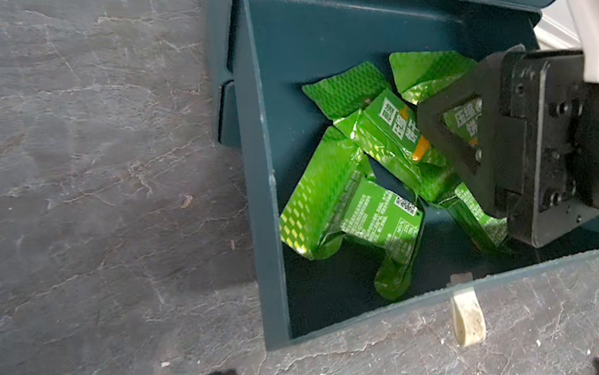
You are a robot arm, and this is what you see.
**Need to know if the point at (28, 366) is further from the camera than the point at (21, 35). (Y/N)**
N

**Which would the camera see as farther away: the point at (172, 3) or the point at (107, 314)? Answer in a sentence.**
Between the point at (172, 3) and the point at (107, 314), the object deeper in the scene is the point at (172, 3).

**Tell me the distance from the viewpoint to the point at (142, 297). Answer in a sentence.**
The z-distance from the camera to the point at (142, 297) is 27.2 cm.

